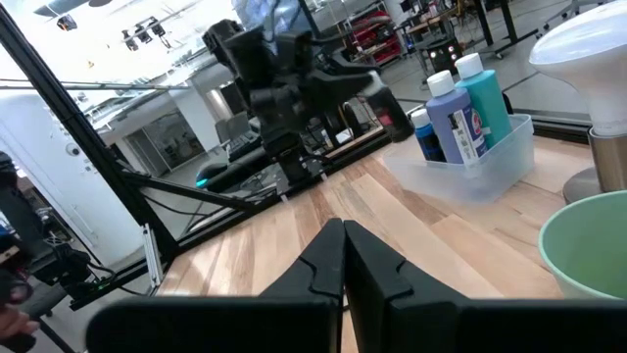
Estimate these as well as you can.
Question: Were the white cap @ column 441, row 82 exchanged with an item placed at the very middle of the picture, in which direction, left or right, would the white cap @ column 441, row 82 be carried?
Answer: Left

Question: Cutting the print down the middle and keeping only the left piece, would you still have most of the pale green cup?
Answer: No

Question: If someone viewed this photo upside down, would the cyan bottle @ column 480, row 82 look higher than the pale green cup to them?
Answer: No

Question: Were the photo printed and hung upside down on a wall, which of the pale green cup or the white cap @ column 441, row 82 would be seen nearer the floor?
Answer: The white cap

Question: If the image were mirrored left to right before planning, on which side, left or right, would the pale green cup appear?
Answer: Left

